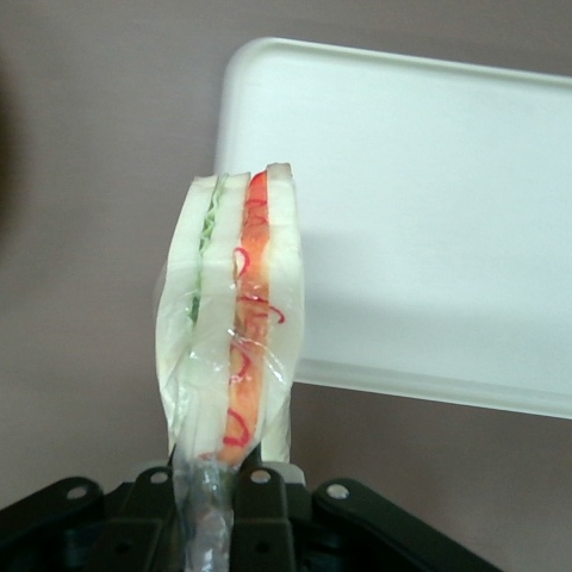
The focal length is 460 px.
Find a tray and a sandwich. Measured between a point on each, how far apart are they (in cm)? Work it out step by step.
Tray: pixel (446, 228), depth ~ 37.3 cm
Sandwich: pixel (231, 328), depth ~ 14.4 cm
Offset in the image plane ~ 17.2 cm
Depth offset = 37.3 - 14.4 = 22.9 cm
Straight-line distance = sqrt(offset in the image plane**2 + depth offset**2) = sqrt(17.2**2 + 22.9**2) = 28.6 cm
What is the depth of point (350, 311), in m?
0.391
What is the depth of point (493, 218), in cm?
37.0
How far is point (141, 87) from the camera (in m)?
0.360
